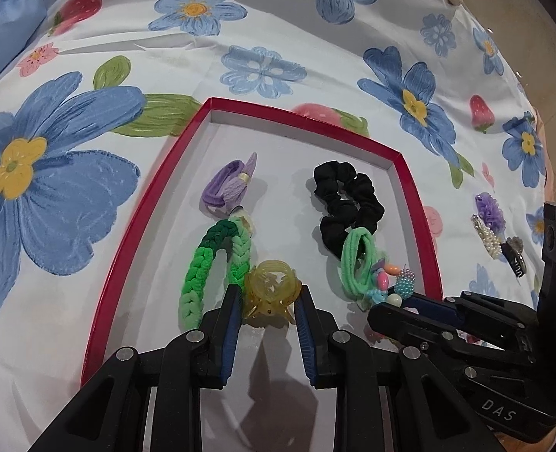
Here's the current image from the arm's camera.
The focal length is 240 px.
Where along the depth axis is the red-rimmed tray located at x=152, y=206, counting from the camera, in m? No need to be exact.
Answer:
It's 0.14 m away.
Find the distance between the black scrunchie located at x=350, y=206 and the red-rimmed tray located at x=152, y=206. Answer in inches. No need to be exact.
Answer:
About 5 in apart.
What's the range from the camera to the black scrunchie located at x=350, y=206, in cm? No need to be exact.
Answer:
17 cm.
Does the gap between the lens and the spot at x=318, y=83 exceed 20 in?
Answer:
no
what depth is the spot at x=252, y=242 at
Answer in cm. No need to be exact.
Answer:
I'd estimate 16 cm.
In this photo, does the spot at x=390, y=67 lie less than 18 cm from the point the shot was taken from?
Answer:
no
